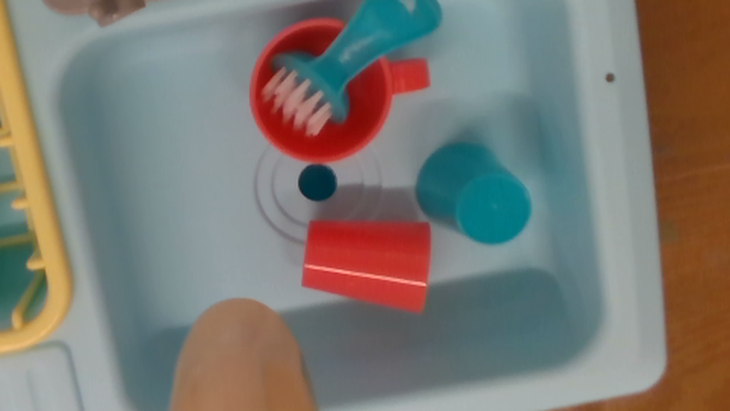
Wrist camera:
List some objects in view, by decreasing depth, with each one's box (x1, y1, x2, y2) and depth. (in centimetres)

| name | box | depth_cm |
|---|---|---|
| red cup | [303, 221, 432, 312] | 39.9 |
| red cup | [251, 18, 429, 163] | 39.3 |
| teal cup | [417, 143, 531, 245] | 37.9 |

